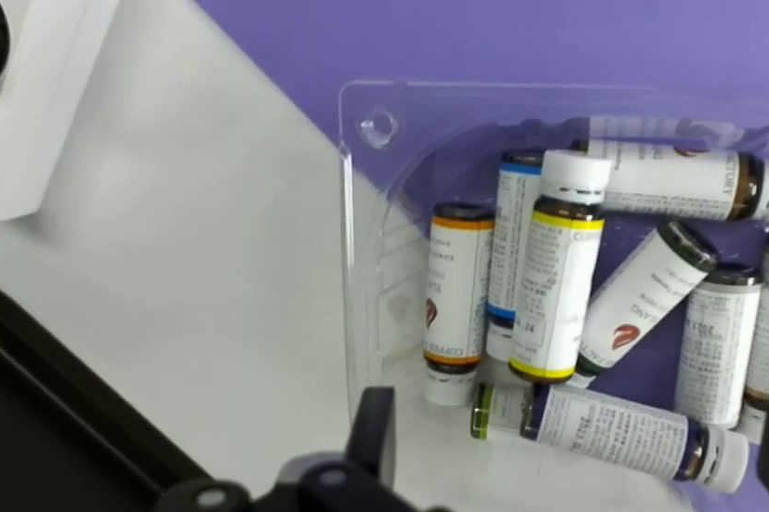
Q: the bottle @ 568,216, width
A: 23mm
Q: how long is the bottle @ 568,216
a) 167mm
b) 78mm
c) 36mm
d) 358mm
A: b
